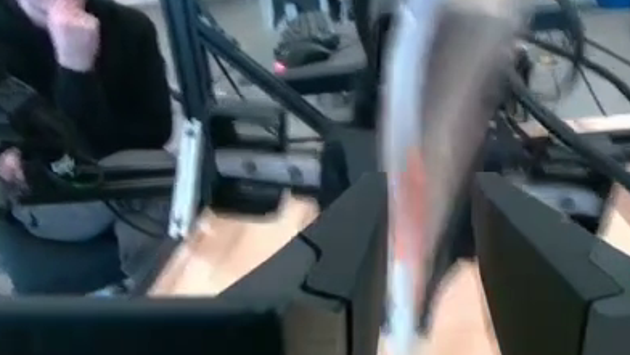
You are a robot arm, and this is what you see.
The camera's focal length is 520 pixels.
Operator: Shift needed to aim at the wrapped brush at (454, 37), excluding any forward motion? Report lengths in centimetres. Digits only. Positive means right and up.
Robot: (0.4, 3.2)
